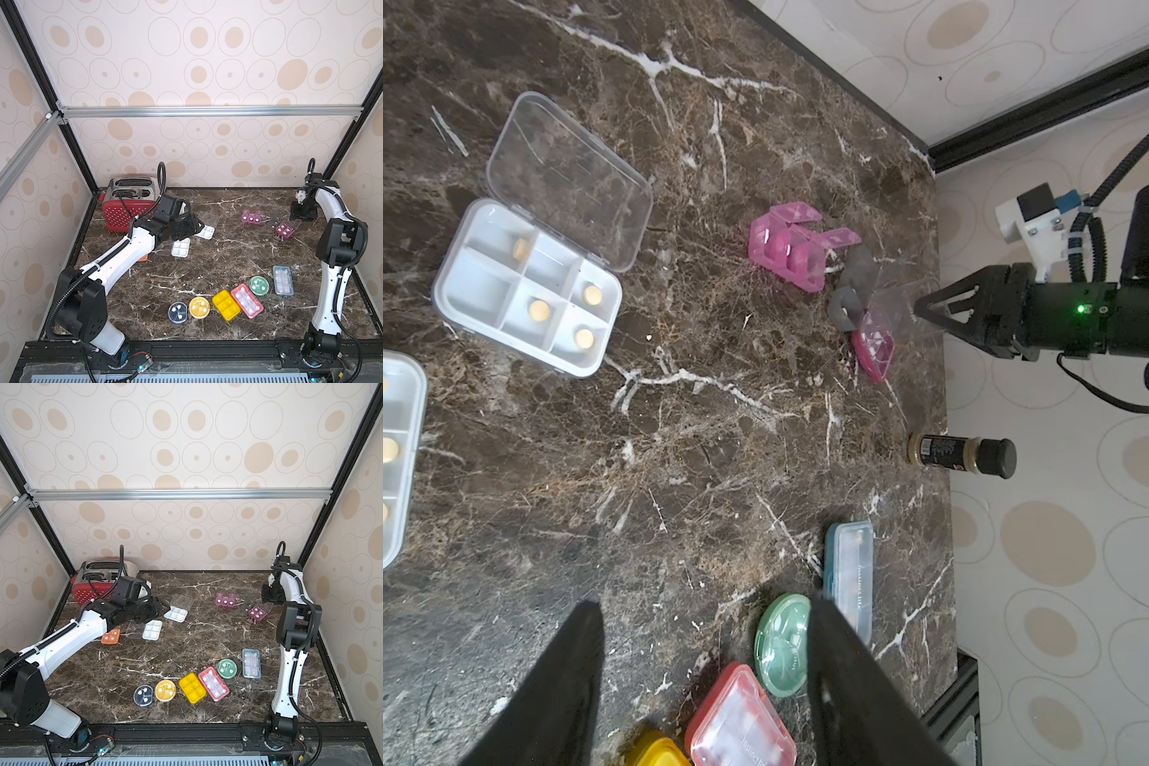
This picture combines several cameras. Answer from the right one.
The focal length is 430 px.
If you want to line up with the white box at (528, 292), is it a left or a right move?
Left
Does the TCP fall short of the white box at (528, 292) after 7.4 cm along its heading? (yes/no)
Yes
